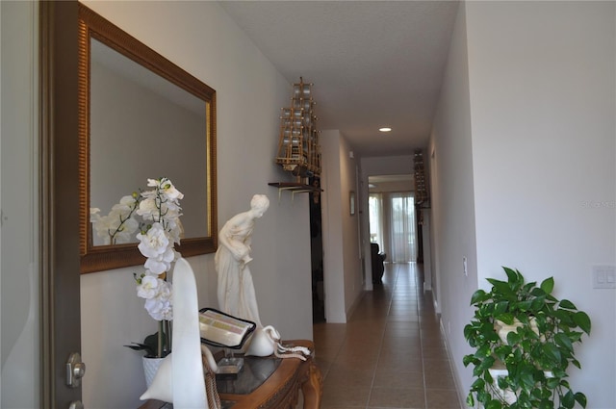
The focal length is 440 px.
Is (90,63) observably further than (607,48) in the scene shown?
No

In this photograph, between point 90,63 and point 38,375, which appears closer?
point 38,375

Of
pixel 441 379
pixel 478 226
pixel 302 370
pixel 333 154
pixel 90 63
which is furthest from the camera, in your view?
pixel 333 154

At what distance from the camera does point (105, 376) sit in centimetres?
150

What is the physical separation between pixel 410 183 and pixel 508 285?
1178 centimetres

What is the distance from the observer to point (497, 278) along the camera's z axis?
221 centimetres

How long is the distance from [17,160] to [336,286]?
5.32 metres

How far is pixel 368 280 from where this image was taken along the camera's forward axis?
884 centimetres

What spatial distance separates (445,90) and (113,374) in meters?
3.21

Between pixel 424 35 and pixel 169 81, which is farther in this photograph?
pixel 424 35

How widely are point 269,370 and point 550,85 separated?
6.16ft

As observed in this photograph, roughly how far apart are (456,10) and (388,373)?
2.97 meters

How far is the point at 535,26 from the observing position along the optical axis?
86.8 inches

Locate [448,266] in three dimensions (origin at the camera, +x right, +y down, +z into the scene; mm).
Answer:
(1370, 603, 4348)

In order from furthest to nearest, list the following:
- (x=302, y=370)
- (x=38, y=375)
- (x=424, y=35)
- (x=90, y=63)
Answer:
(x=424, y=35), (x=302, y=370), (x=90, y=63), (x=38, y=375)

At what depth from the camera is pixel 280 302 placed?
133 inches

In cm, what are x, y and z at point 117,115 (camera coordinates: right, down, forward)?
(-69, -32, 161)

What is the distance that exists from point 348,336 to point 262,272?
270 cm

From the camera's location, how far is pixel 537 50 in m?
2.20

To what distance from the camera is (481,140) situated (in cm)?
224

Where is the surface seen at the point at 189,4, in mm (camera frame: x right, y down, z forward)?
(-572, -963, 2139)

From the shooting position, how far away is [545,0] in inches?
86.5

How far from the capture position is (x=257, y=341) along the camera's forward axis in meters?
1.86
